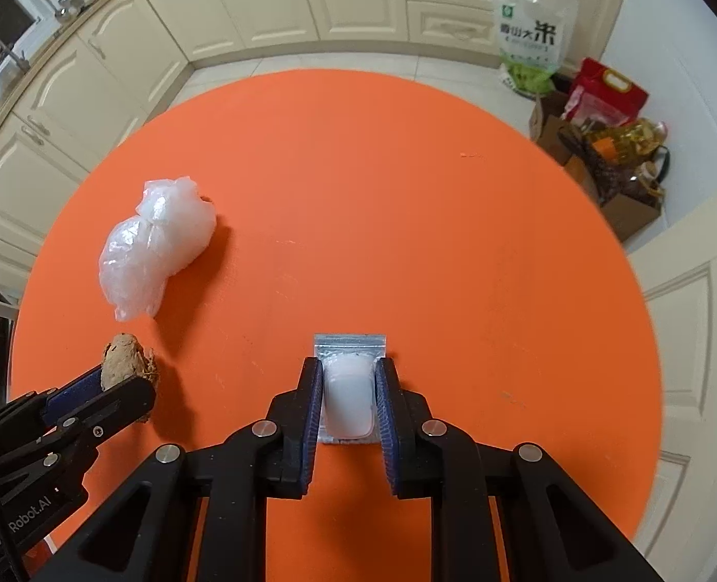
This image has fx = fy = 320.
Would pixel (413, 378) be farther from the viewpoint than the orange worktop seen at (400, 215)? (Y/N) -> N
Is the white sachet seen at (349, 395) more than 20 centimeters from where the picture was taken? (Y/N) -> N
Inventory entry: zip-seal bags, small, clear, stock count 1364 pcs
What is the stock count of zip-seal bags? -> 1364 pcs
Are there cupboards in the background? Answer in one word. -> Yes
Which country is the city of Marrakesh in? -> Morocco
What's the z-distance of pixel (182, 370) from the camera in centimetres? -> Approx. 15.5 centimeters
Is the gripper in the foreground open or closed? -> Partly closed, around an item
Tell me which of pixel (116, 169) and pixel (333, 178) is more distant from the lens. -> Pixel (116, 169)
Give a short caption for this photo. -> Robot grippers work over a round orange table in a kitchen.
